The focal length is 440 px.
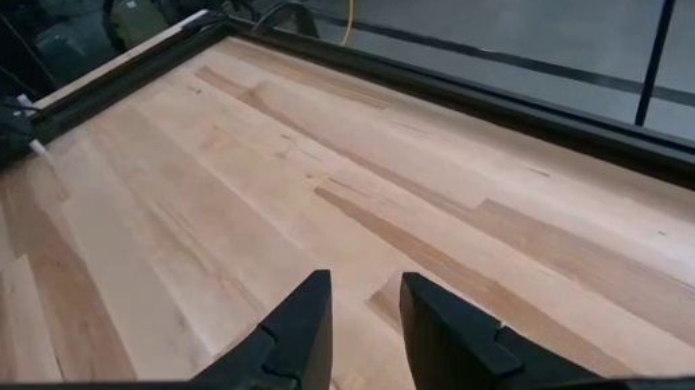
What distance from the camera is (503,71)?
78.04 inches

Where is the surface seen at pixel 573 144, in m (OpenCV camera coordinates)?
(0.164, -0.037, 0.322)

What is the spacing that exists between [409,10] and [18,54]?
88.54 inches

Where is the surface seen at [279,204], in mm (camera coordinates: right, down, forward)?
(-56, 8, 357)

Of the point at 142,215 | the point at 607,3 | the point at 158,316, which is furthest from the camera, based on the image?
the point at 607,3

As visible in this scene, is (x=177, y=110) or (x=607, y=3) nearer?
(x=177, y=110)

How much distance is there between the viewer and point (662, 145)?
0.279 metres

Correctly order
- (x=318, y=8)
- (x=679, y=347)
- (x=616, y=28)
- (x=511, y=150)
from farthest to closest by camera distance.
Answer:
(x=318, y=8) → (x=616, y=28) → (x=511, y=150) → (x=679, y=347)

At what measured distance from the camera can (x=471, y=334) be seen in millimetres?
71

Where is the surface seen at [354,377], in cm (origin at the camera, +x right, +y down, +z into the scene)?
(0.4, 10.1, 23.6)

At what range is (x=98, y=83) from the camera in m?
0.634

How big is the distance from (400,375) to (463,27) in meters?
2.440

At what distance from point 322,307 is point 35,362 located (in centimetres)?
32.4

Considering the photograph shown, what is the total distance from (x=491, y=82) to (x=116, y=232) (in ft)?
6.034

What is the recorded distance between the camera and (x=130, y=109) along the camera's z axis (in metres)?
0.577

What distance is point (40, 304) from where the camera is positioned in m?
0.340

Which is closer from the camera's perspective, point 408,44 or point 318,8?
point 408,44

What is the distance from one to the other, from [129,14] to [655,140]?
3496 millimetres

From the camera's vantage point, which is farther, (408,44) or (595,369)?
(408,44)

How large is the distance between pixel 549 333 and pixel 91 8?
4.274m

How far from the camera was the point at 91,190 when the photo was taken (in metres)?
0.451

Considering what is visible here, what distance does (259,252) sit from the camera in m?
0.323

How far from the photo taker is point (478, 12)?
2.462 metres
